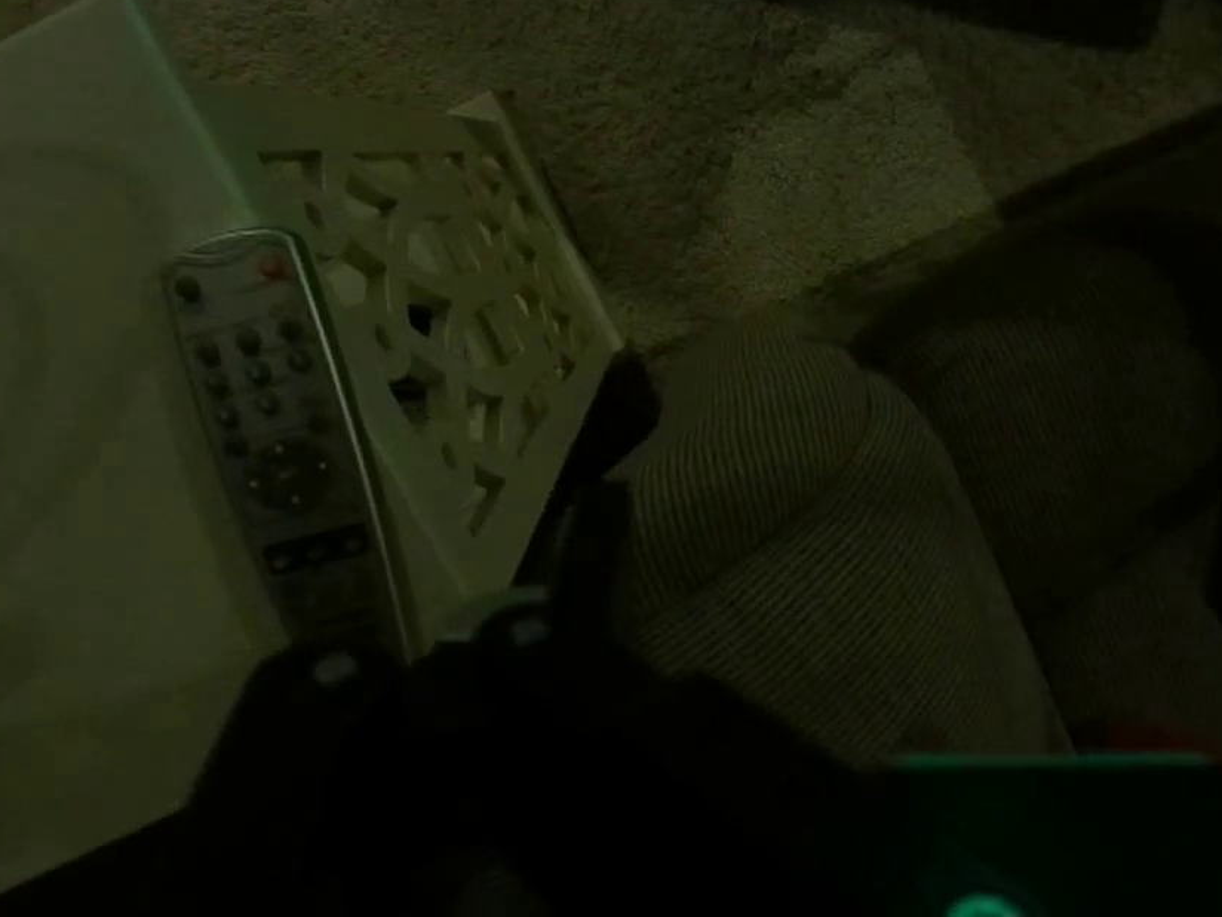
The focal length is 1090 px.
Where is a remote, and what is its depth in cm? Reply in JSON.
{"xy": [261, 358], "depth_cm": 34.7}
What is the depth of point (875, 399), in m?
0.671
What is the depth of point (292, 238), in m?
0.348
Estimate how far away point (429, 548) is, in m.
0.376
